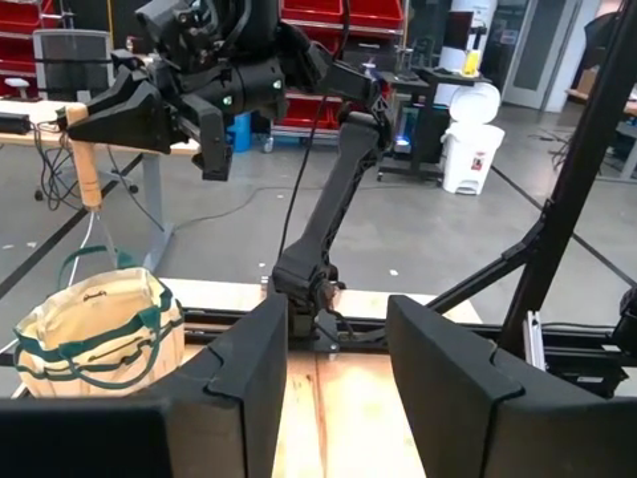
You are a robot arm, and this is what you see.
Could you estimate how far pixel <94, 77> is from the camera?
Roughly 9.5 feet.

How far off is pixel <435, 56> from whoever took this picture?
The depth is 13.7 feet.

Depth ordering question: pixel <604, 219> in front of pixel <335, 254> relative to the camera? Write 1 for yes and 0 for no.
0

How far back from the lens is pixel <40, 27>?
Somewhere near 13.2 feet.

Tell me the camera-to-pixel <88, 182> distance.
Roughly 1.2 feet from the viewpoint.

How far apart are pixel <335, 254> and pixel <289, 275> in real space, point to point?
They're about 6.8 feet apart.

